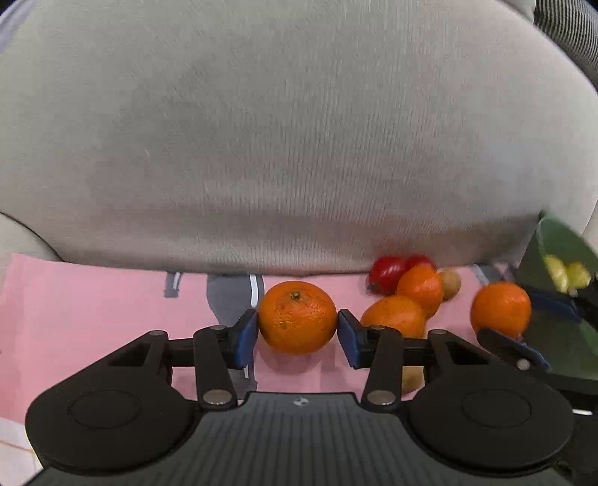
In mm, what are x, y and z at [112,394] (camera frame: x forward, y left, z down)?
(51, 48, 36)

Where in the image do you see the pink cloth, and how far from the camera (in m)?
[93,299], 0.153 m

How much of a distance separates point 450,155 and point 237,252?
0.18 metres

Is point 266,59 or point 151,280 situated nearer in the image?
point 266,59

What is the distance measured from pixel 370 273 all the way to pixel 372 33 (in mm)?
173

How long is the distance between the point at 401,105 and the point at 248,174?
0.356ft

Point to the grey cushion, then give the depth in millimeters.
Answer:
(299, 131), 157 millimeters

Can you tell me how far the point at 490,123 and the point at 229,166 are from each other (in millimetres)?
201

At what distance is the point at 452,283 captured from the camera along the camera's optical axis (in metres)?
0.21

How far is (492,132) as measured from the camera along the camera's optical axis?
0.563 feet

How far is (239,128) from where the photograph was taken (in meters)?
0.15

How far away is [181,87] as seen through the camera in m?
0.13

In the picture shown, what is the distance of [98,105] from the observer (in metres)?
0.12

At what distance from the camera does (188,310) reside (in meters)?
0.17

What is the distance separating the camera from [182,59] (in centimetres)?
12.0

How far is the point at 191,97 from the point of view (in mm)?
134

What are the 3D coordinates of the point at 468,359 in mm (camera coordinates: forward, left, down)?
(77, -56, 37)

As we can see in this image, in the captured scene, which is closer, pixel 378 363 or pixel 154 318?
pixel 378 363

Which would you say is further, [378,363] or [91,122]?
[91,122]

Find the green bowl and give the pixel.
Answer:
[561,262]
